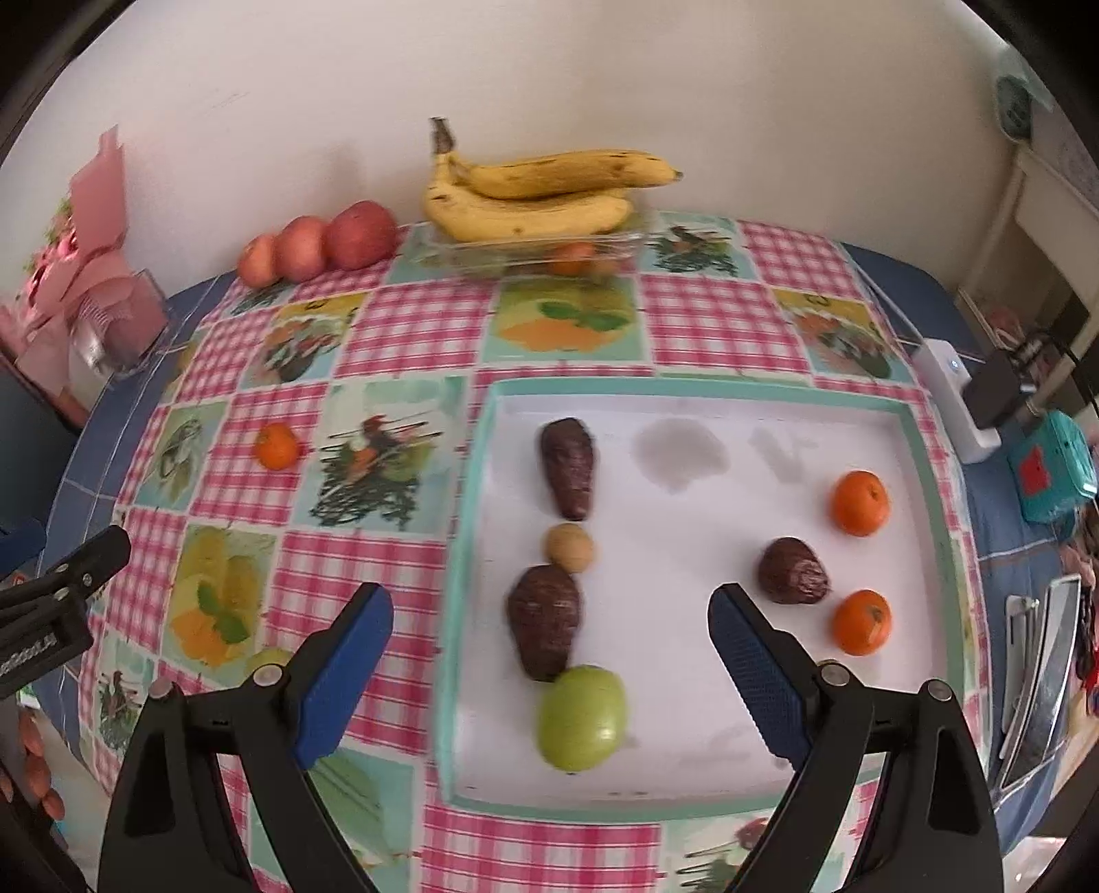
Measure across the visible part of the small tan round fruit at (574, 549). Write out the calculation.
True size ~ 2.7 cm
Endpoints: (546, 533), (592, 560)
Size in pixels = sqrt((592 - 546)**2 + (560 - 533)**2) = 53 px
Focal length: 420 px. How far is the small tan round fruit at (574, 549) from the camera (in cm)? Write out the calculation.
Distance from the camera = focal length * true size / size in pixels = 420 * 2.7 / 53 = 21.4 cm
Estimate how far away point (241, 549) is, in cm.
24.4
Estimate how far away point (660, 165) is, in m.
0.271
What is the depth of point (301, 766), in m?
0.048
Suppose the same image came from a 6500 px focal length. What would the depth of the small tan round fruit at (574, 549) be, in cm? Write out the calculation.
Distance from the camera = focal length * true size / size in pixels = 6500 * 2.7 / 53 = 331.1 cm
